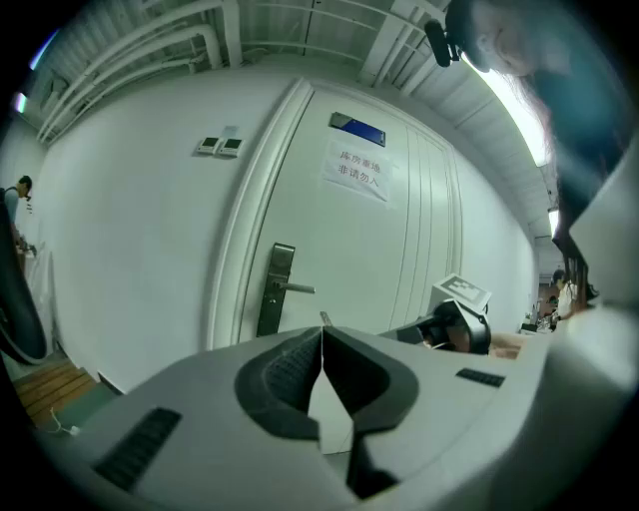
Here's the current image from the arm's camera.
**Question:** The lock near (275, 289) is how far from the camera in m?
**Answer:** 0.468

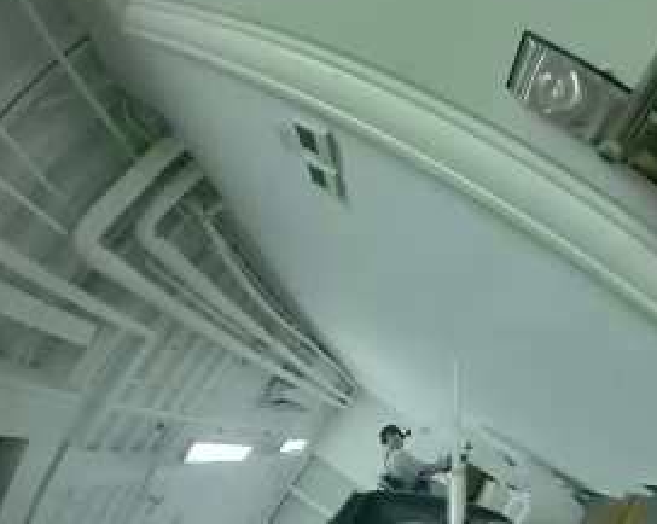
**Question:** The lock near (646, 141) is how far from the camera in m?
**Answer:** 0.258

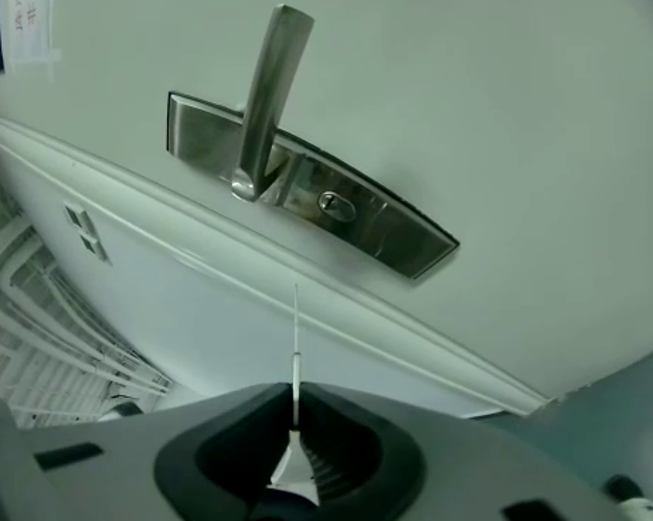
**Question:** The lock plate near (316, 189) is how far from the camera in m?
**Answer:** 0.192

